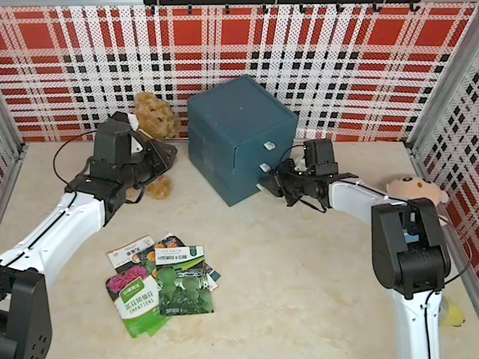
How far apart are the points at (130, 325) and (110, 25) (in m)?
0.684
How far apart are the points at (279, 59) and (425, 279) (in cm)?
66.5
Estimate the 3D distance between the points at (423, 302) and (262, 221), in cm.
47.8
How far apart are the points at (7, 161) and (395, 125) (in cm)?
114.8
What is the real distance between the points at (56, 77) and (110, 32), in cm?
21.0
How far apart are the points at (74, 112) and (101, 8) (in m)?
0.347
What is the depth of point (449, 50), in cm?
104.8
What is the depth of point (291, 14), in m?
0.982
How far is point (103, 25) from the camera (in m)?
0.991
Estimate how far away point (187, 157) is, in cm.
118.9
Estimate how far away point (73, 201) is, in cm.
61.7
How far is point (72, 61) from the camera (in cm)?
107.8
